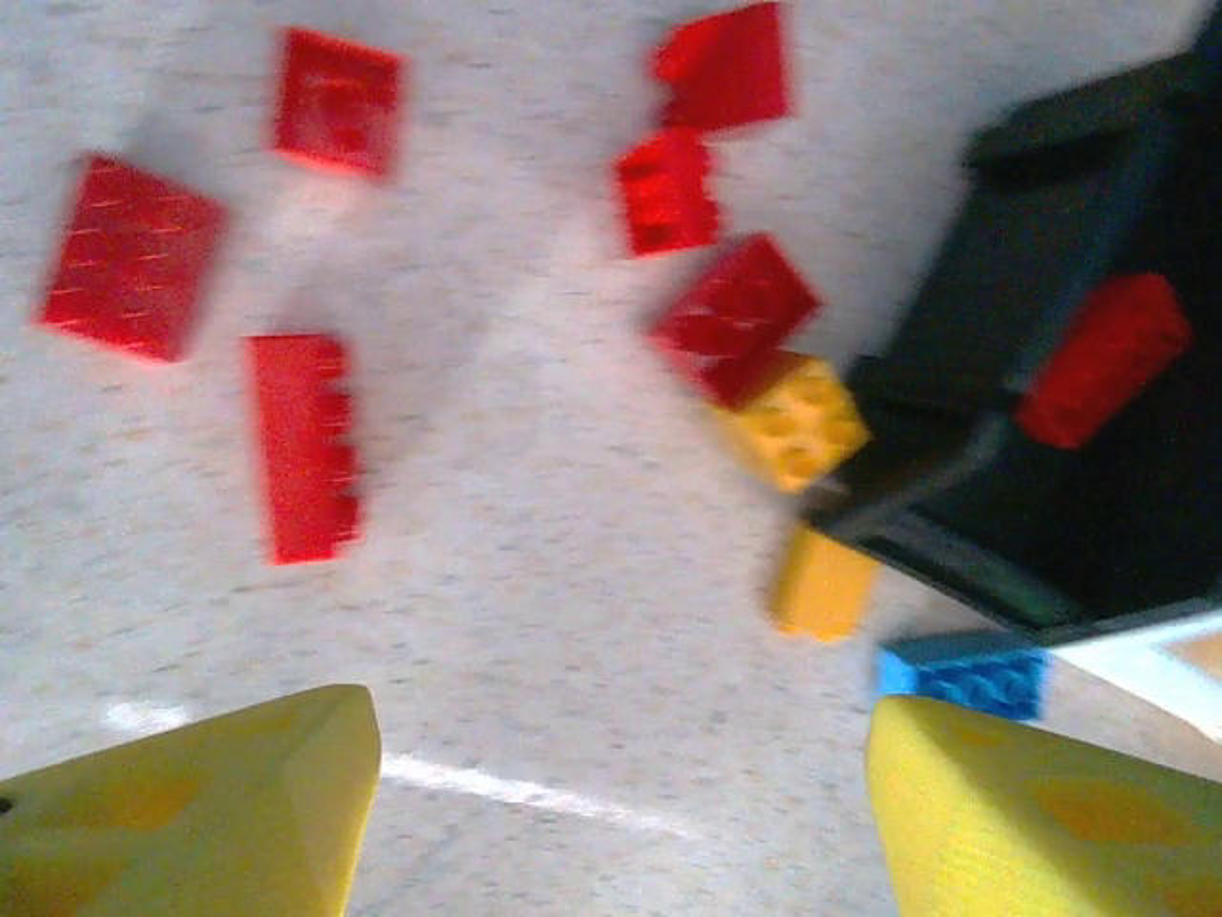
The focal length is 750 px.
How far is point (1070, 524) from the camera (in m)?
0.283
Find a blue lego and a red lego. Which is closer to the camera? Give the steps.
Blue lego: pixel (990, 673), depth: about 29.3 cm
Red lego: pixel (142, 237), depth: about 19.2 cm
Depths: 19.2 < 29.3
Closer to the camera: red lego
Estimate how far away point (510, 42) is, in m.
0.223
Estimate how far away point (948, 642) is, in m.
0.300
